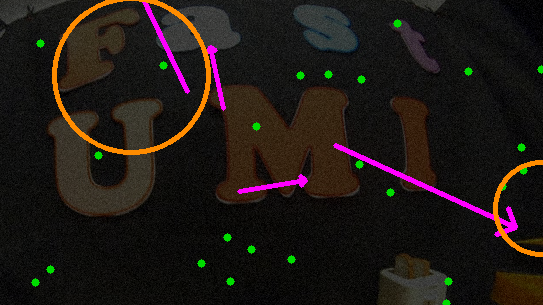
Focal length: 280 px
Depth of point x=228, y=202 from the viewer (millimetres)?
621 mm

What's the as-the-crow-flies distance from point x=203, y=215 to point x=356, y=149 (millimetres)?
433 mm

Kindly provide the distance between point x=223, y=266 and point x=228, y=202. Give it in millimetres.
175 mm

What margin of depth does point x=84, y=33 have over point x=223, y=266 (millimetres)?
98 mm

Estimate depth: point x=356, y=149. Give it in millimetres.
706 mm

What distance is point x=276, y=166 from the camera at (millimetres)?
654 mm

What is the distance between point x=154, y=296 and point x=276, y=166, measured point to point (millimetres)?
471 mm

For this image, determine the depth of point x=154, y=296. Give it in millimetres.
539 mm

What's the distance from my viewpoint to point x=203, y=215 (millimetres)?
607 mm

